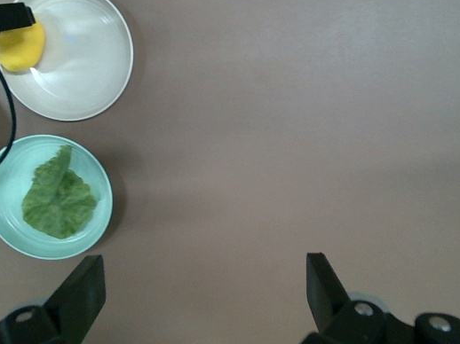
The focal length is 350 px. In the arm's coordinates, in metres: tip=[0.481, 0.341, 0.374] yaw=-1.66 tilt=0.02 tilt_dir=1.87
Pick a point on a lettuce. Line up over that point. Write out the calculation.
Lettuce: at (59, 202)
Where the gripper would land: (224, 141)
Offset right in the image ≈ -0.253 m
Offset up in the image ≈ -0.091 m
Image right, in the arm's axes = (cos(yaw), sin(yaw)) = (cos(-1.66), sin(-1.66)) = (-0.089, -0.996)
Image up, in the arm's axes = (-sin(yaw), cos(yaw)) = (0.996, -0.089)
Move = offset right * image right + offset up * image up = -0.253 * (-0.089, -0.996) + (-0.091) * (0.996, -0.089) = (-0.068, 0.260) m
Target = tip + move = (0.481, 0.341) + (-0.068, 0.260) = (0.413, 0.601) m
Length of the move = sqrt((-0.068)^2 + 0.260^2) = 0.269 m
Lined up already (within 0.02 m)? 0.269 >= 0.02, so no
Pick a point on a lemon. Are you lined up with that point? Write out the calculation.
Lemon: at (18, 49)
Where the gripper would land: (224, 141)
Offset right in the image ≈ -0.267 m
Offset up in the image ≈ 0.136 m
Image right, in the arm's axes = (cos(yaw), sin(yaw)) = (cos(-1.66), sin(-1.66)) = (-0.089, -0.996)
Image up, in the arm's axes = (-sin(yaw), cos(yaw)) = (0.996, -0.089)
Move = offset right * image right + offset up * image up = -0.267 * (-0.089, -0.996) + 0.136 * (0.996, -0.089) = (0.159, 0.254) m
Target = tip + move = (0.481, 0.341) + (0.159, 0.254) = (0.640, 0.595) m
Length of the move = sqrt(0.159^2 + 0.254^2) = 0.300 m
Lined up (within 0.02 m)? 0.300 >= 0.02, so no
